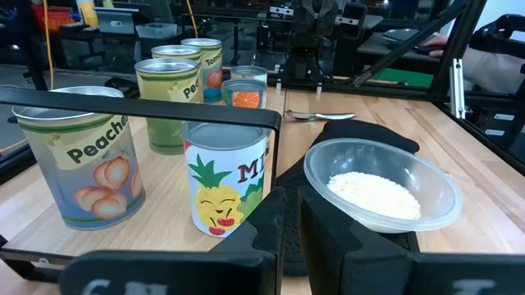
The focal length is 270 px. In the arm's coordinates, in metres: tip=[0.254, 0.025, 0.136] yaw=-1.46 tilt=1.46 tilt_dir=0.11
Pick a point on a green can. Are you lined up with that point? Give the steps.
Green can: pixel (168, 79)
Where the gripper would land if lowered vertically: below the picture
Offset right in the picture ≈ -0.112 m
Offset up in the picture ≈ 0.190 m
Picture right, in the arm's axes = (cos(yaw), sin(yaw)) = (cos(-1.46), sin(-1.46)) = (0.111, -0.994)
Picture up, in the arm's axes = (-sin(yaw), cos(yaw)) = (0.994, 0.111)
Move = offset right × picture right + offset up × picture up = -0.112 × (0.111, -0.994) + 0.190 × (0.994, 0.111) = (0.176, 0.132) m
New position = tip + move = (0.254, 0.025) + (0.176, 0.132) = (0.430, 0.157) m
Distance to move = √(0.176² + 0.132²) = 0.220 m
Lined up (within 0.02 m)? 0.220 ≥ 0.02, so no
